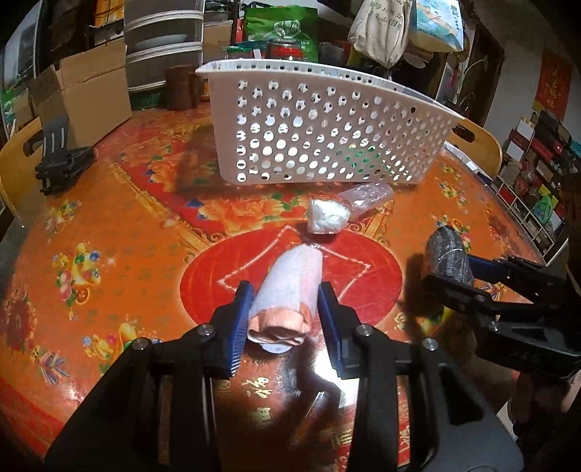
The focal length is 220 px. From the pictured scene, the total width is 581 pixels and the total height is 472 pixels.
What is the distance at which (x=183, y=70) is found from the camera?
14.18 inches

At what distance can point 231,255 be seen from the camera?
0.562 feet

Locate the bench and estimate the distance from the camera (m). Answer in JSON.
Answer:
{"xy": [109, 225], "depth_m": 0.174}

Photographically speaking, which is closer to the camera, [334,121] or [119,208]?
[334,121]

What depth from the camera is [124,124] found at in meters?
0.370

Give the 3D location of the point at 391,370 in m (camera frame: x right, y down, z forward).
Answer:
(0.033, 0.043, 0.053)

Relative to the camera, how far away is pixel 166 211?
0.641ft

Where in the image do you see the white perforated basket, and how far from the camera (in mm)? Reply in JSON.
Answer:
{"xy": [327, 131], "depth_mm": 178}

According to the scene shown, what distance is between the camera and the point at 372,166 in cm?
22.5

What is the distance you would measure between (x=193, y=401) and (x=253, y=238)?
0.148 metres

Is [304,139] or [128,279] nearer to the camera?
[128,279]

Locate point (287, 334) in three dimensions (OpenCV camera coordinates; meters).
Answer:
(0.001, 0.047, 0.094)

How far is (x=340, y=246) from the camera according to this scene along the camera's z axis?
189 mm

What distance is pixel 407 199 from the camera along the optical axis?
253 mm

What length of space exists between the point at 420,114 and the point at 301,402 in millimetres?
259

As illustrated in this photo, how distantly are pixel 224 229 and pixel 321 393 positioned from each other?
0.148 meters

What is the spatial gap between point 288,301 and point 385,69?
1.051 metres

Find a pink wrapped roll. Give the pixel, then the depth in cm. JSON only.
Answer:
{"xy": [291, 291], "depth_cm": 10.7}

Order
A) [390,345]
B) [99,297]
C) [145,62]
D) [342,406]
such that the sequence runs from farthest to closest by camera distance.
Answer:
[145,62] → [99,297] → [342,406] → [390,345]

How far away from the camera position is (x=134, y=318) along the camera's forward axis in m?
0.122
